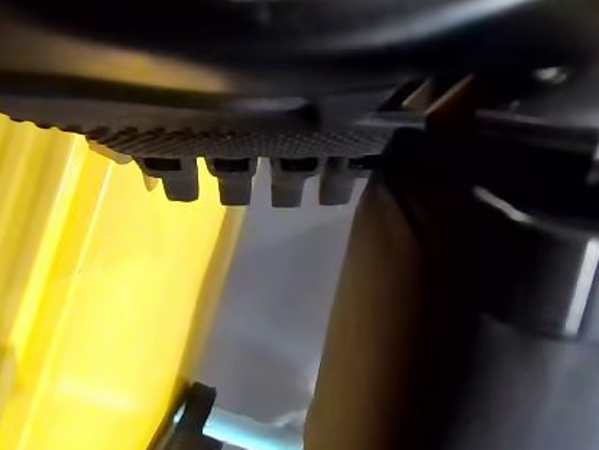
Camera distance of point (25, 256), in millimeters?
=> 116
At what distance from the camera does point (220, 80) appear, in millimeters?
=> 49
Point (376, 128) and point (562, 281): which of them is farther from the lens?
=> point (376, 128)
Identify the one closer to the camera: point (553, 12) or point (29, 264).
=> point (553, 12)
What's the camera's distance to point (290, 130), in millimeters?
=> 66
